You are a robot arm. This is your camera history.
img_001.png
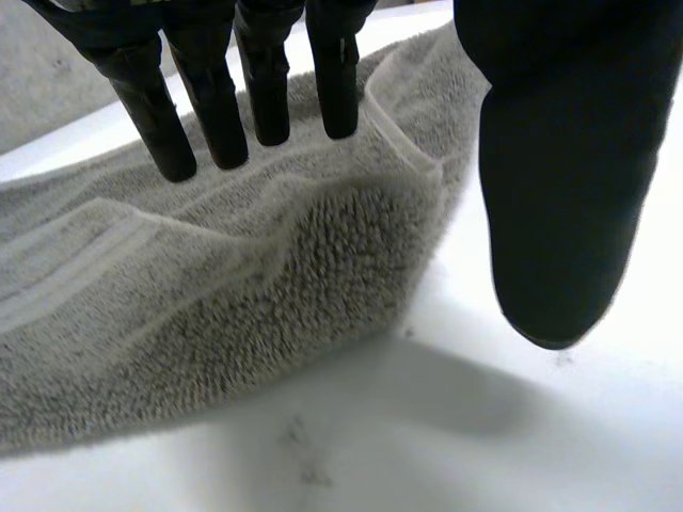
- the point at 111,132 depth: 556 mm
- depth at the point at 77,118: 636 mm
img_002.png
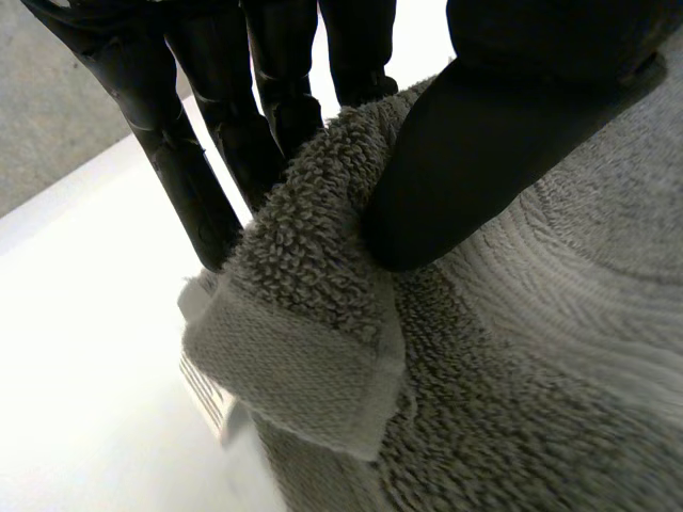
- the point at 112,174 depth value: 495 mm
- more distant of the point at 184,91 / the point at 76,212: The point at 184,91
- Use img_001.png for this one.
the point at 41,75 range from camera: 594 mm
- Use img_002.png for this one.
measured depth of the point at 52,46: 506 mm
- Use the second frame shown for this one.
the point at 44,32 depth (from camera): 499 mm
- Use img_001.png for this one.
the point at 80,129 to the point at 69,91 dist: 82 mm
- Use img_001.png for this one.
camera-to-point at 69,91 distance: 624 mm
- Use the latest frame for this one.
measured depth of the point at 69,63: 521 mm
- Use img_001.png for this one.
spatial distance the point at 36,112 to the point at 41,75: 53 mm
